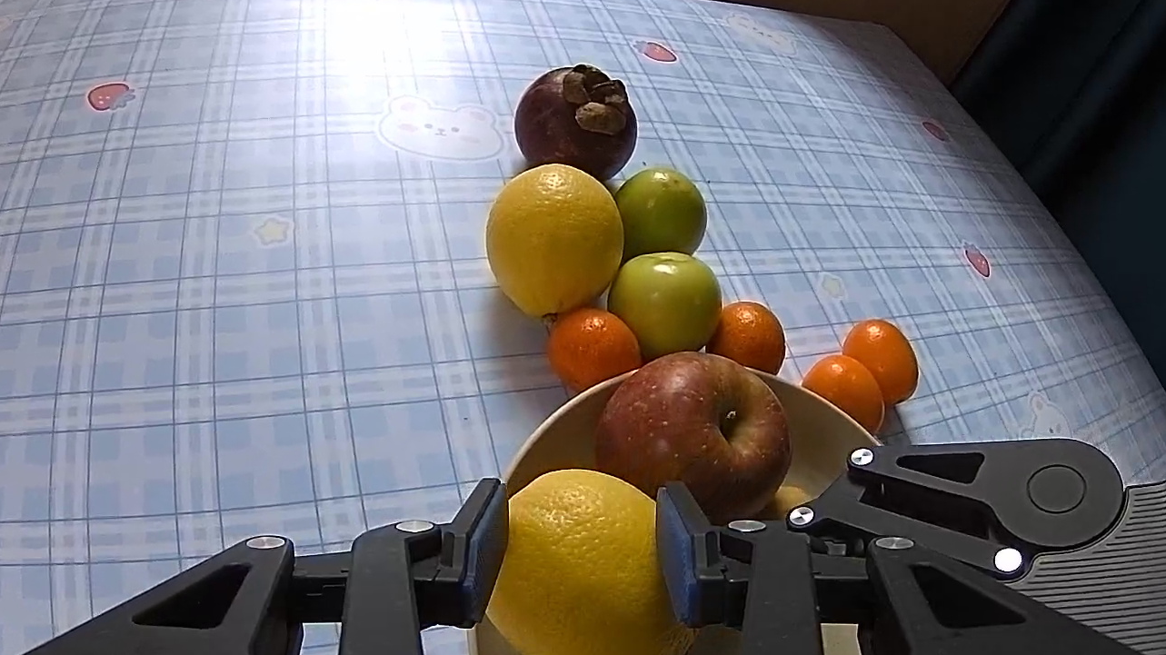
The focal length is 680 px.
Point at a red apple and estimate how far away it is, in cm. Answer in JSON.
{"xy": [692, 435], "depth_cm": 20.5}
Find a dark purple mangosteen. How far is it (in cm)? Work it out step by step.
Location: (577, 122)
Opposite edges: (516, 107), (636, 131)
Apparent size = √((636 − 516)² + (131 − 107)²) = 122 px
Actual size ≈ 5.8 cm
Depth = focal length × actual size ÷ apparent size = 680 × 5.8 ÷ 122 = 32.3 cm
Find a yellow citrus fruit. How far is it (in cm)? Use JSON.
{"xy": [586, 576], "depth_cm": 14.1}
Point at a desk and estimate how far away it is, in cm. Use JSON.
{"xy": [141, 285], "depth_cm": 23.9}
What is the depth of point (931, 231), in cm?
42.6
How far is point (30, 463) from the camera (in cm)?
18.5
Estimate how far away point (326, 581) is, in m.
0.089
